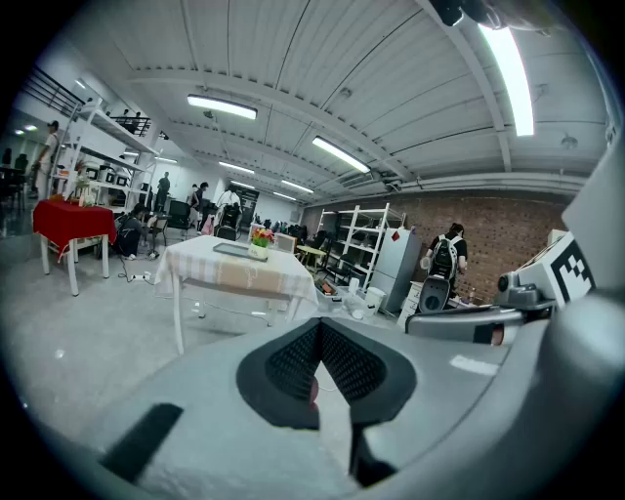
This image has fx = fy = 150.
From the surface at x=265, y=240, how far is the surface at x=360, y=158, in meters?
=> Approximately 3.039 m.
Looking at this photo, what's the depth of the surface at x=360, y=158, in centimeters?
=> Approximately 287.9 cm.
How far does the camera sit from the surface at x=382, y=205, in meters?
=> Approximately 3.604 m.
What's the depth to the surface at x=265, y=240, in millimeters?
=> Approximately 888 mm.
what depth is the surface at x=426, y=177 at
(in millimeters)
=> Approximately 2601 mm.
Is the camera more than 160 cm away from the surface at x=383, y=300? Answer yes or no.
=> Yes.
